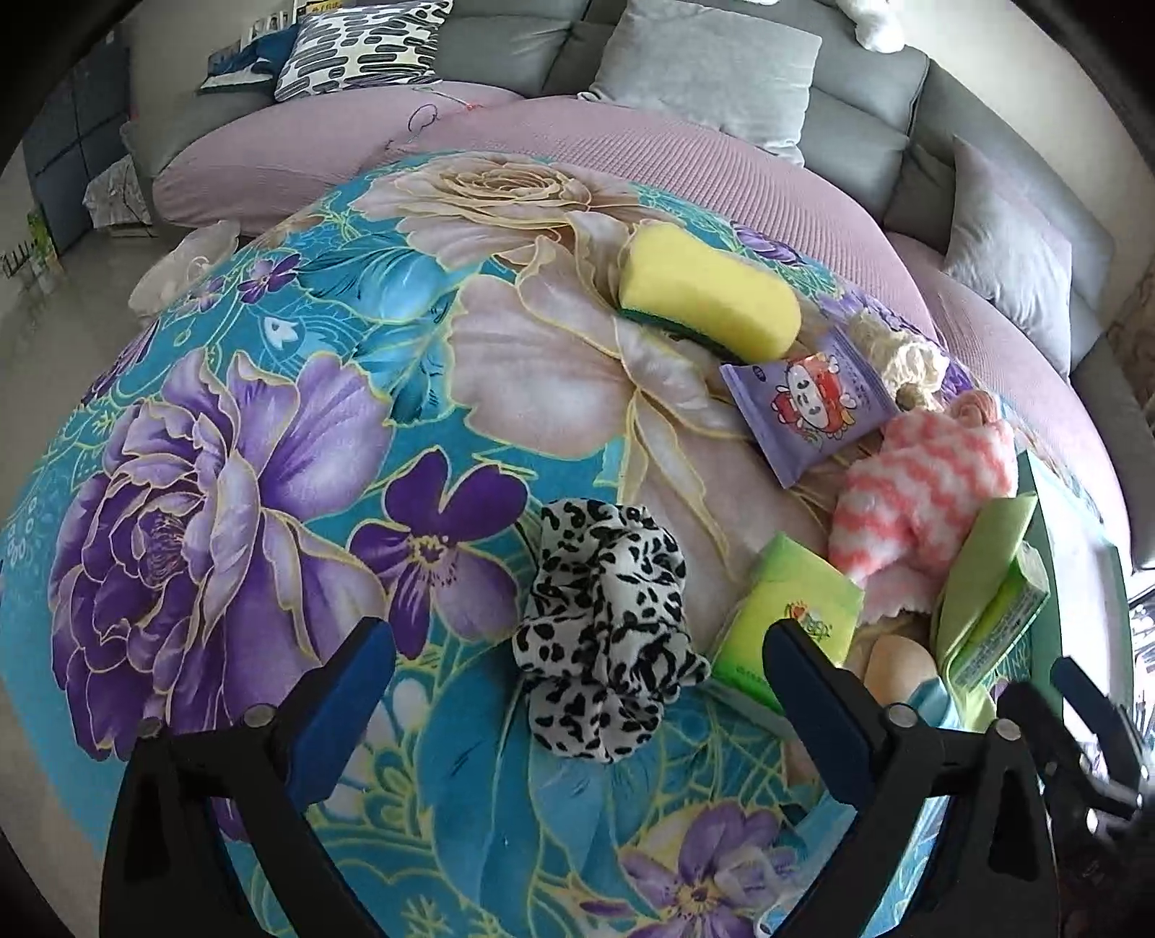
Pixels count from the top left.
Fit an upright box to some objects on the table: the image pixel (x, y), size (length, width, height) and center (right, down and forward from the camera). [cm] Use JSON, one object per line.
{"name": "leopard print scrunchie", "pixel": [603, 646], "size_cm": [7.5, 4.9, 4.0], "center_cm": [0.9, 4.6, 12.0]}

